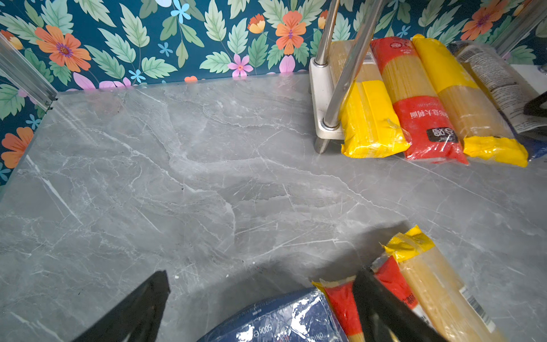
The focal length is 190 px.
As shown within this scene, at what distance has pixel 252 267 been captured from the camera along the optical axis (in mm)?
271

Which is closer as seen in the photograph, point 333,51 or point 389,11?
point 333,51

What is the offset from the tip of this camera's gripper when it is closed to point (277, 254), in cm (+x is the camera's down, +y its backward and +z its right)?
(6.3, -18.4, 1.9)

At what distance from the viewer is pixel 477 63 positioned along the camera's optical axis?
1.155 feet

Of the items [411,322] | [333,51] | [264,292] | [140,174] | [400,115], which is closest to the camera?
[411,322]

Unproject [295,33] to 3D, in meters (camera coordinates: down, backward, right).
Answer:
(-0.301, -0.444, 0.072)

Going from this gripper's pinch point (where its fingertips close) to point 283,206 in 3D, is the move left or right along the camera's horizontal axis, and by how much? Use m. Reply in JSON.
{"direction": "right", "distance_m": 0.031}

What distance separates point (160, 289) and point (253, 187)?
0.818ft

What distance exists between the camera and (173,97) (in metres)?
0.440

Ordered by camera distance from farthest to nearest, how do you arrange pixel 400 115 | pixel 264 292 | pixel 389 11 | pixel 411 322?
pixel 389 11
pixel 400 115
pixel 264 292
pixel 411 322

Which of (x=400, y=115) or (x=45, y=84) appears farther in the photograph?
(x=45, y=84)

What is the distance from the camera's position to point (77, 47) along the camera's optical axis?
1.326ft

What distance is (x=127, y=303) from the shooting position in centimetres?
6.9

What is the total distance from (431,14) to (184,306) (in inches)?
29.45

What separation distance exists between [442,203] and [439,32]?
449 mm

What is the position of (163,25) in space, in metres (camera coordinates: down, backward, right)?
(-0.284, -0.396, -0.209)

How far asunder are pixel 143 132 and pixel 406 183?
0.509m

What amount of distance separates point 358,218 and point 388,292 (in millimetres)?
252

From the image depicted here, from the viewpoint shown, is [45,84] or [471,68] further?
[45,84]

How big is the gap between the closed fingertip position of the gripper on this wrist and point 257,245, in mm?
197

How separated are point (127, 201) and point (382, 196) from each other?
1.405 feet

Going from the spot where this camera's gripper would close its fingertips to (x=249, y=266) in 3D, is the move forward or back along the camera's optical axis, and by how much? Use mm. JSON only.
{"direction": "forward", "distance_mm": 177}

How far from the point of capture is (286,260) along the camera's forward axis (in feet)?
0.907

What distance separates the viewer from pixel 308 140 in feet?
1.257

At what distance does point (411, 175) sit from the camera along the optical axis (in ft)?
1.142

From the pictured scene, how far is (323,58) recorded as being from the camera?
38.0cm

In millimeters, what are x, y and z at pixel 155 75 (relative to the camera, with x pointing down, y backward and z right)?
(-223, -472, -267)
